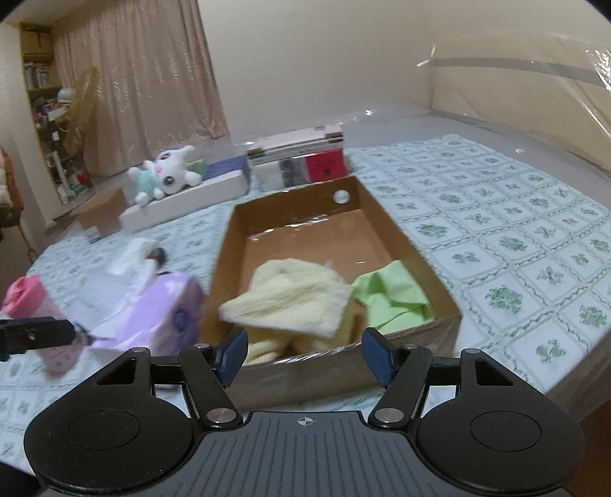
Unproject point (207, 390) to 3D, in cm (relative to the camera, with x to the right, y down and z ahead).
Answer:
(-2.5, 3.2, 6.5)

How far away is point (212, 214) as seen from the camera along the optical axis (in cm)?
62.7

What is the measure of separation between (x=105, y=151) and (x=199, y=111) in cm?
89.4

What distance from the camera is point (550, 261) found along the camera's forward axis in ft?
0.991

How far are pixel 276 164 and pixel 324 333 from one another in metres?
0.526

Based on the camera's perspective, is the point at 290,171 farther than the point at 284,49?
No

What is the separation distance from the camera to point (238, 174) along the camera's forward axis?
65.4 cm

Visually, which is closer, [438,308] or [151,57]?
[438,308]

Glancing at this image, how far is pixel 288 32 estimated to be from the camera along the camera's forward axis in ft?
3.700

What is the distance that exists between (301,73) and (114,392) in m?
1.595

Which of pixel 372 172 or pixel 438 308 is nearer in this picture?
pixel 438 308

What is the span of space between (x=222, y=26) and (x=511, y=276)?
1.602 meters

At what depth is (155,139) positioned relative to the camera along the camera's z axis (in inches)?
75.37

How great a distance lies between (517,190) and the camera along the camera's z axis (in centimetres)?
48.2

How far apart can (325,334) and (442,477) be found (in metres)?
0.200

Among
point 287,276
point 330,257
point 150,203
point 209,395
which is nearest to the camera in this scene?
point 209,395

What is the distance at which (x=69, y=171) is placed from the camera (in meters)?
1.629

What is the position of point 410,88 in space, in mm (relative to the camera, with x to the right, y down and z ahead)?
(623, -1041, 1381)

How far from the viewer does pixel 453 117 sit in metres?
1.193

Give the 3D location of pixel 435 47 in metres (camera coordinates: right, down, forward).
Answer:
(0.768, -1.269, 1.188)

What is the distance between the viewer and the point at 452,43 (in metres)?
1.038

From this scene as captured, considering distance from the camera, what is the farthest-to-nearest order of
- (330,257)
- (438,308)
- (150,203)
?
(150,203) → (330,257) → (438,308)

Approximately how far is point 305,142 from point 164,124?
1.862 m
